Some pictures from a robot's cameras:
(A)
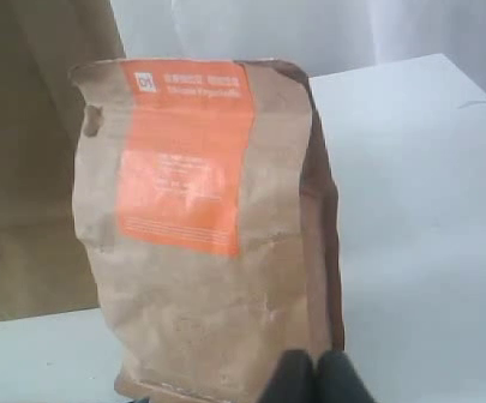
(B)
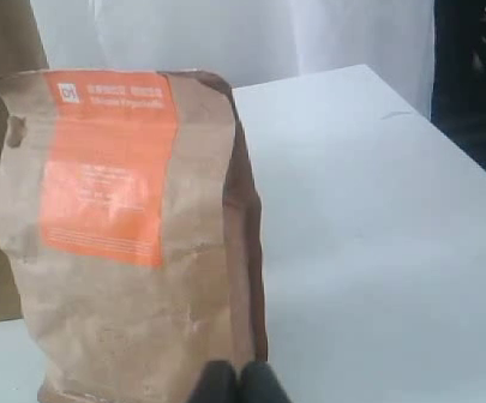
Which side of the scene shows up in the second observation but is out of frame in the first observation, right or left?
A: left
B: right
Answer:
B: right
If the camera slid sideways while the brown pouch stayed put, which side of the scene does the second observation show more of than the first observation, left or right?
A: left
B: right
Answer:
B: right
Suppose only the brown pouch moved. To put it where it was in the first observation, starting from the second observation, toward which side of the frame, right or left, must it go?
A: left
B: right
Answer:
B: right
